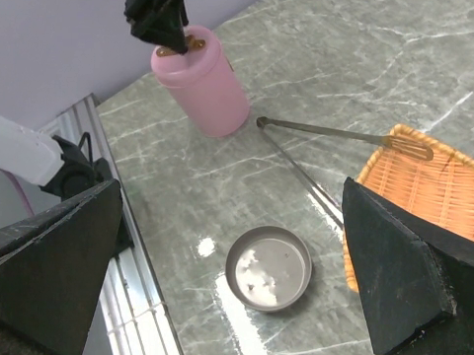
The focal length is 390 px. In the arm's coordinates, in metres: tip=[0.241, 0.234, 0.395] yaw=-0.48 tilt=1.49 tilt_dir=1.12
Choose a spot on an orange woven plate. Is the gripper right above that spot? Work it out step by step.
Orange woven plate: at (451, 191)
Going straight down, the gripper lands at: (350, 337)
Gap right in the image ≈ 0.150 m
Gap up in the image ≈ 0.157 m
Image right, in the arm's axes = (cos(yaw), sin(yaw)) = (cos(-0.48), sin(-0.48)) = (0.887, -0.462)
Image up, in the arm's axes = (-sin(yaw), cos(yaw)) = (0.462, 0.887)
Move = gap right × image right + gap up × image up = 0.150 × (0.887, -0.462) + 0.157 × (0.462, 0.887) = (0.206, 0.070) m
Goal = tip + move = (0.241, 0.234) + (0.206, 0.070) = (0.447, 0.304) m
Distance to move = √(0.206² + 0.070²) = 0.218 m
Lined up (within 0.02 m)? 0.218 ≥ 0.02, so no
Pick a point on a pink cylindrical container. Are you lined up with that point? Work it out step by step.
Pink cylindrical container: at (199, 78)
Going straight down, the gripper lands at: (350, 337)
Gap right in the image ≈ -0.147 m
Gap up in the image ≈ 0.326 m
Image right, in the arm's axes = (cos(yaw), sin(yaw)) = (cos(-0.48), sin(-0.48)) = (0.887, -0.462)
Image up, in the arm's axes = (-sin(yaw), cos(yaw)) = (0.462, 0.887)
Move = gap right × image right + gap up × image up = -0.147 × (0.887, -0.462) + 0.326 × (0.462, 0.887) = (0.020, 0.357) m
Goal = tip + move = (0.241, 0.234) + (0.020, 0.357) = (0.261, 0.591) m
Distance to move = √(0.020² + 0.357²) = 0.358 m
Lined up (within 0.02 m)? 0.358 ≥ 0.02, so no
